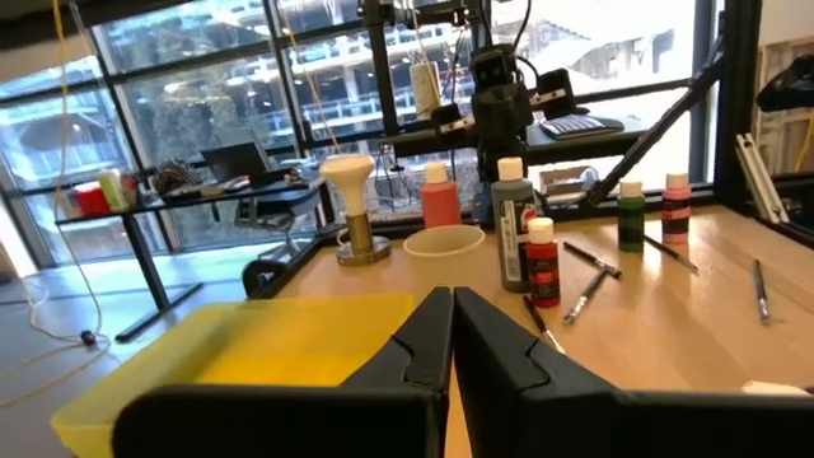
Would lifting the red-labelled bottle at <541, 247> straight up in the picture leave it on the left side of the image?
No
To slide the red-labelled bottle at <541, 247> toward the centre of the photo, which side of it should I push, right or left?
Right
